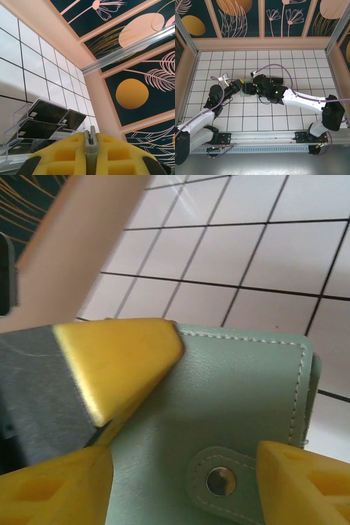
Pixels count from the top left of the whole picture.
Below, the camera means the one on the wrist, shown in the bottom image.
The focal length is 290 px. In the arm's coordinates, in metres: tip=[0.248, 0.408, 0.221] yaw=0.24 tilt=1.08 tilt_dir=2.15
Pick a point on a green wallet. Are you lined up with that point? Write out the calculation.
Green wallet: pixel (242, 386)
Where the gripper would land if lowered straight down: (190, 461)
Gap right in the picture ~ 0.022 m
Gap up in the picture ~ 0.020 m
Picture right, in the arm's axes = (cos(yaw), sin(yaw)) = (cos(0.24), sin(0.24)) = (0.971, 0.238)
Picture up, in the arm's axes = (-sin(yaw), cos(yaw)) = (-0.238, 0.971)
Move = gap right * picture right + gap up * picture up = 0.022 * (0.971, 0.238) + 0.020 * (-0.238, 0.971) = (0.017, 0.025) m
New position = tip + move = (0.248, 0.408) + (0.017, 0.025) = (0.265, 0.433) m
Length of the move = sqrt(0.017**2 + 0.025**2) = 0.030 m
Lined up (within 0.02 m)? 0.030 >= 0.02, so no
